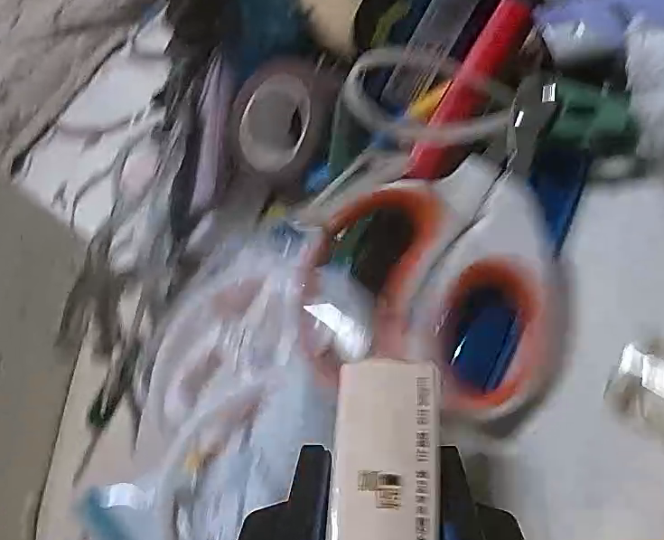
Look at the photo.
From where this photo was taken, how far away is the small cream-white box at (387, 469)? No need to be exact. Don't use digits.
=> nine centimetres
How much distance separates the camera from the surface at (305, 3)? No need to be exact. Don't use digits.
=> eighteen centimetres
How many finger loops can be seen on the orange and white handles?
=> Two loops
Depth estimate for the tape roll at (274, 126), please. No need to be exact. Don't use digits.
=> seventeen centimetres
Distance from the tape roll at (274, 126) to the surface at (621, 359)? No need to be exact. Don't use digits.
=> twelve centimetres
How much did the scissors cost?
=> The photo gives no way to tell what the scissors cost.
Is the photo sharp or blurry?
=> It is blurry, with much of the clutter smeared as if by motion.
